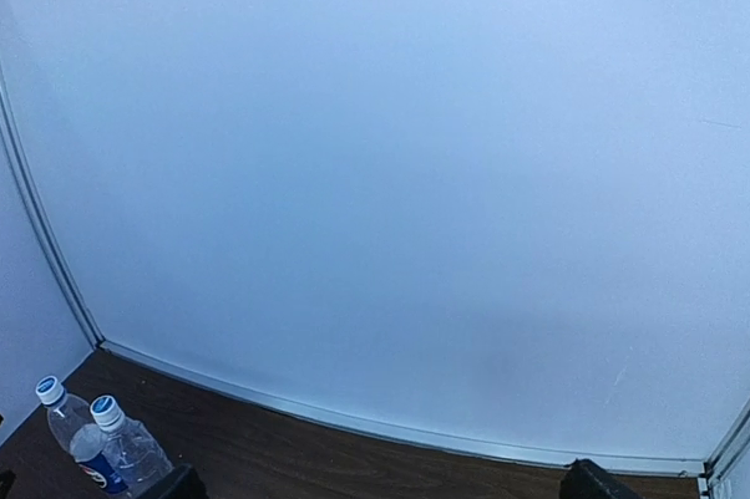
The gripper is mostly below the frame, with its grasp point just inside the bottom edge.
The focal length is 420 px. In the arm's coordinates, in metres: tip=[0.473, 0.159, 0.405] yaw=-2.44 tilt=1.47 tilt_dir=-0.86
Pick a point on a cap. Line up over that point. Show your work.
Cap: at (107, 415)
Spot straight below the gripper: below the image
Error right in the image ≈ -0.291 m
Error up in the image ≈ 0.176 m
Image right, in the arm's axes = (cos(yaw), sin(yaw)) = (cos(-2.44), sin(-2.44)) = (-0.764, -0.645)
Image up, in the arm's axes = (-sin(yaw), cos(yaw)) = (0.645, -0.764)
Move = error right × image right + error up × image up = -0.291 × (-0.764, -0.645) + 0.176 × (0.645, -0.764) = (0.336, 0.053) m
Target = tip + move = (0.473, 0.159) + (0.336, 0.053) = (0.809, 0.212) m
Distance to move = √(0.336² + 0.053²) = 0.340 m
Lined up already (within 0.02 m)? 0.340 ≥ 0.02, so no
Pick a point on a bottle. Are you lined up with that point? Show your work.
Bottle: at (132, 452)
Spot straight below the gripper: below the image
Error right in the image ≈ -0.285 m
Error up in the image ≈ 0.169 m
Image right, in the arm's axes = (cos(yaw), sin(yaw)) = (cos(-2.44), sin(-2.44)) = (-0.764, -0.645)
Image up, in the arm's axes = (-sin(yaw), cos(yaw)) = (0.645, -0.764)
Move = error right × image right + error up × image up = -0.285 × (-0.764, -0.645) + 0.169 × (0.645, -0.764) = (0.327, 0.055) m
Target = tip + move = (0.473, 0.159) + (0.327, 0.055) = (0.800, 0.214) m
Distance to move = √(0.327² + 0.055²) = 0.332 m
Lined up (within 0.02 m)? 0.332 ≥ 0.02, so no
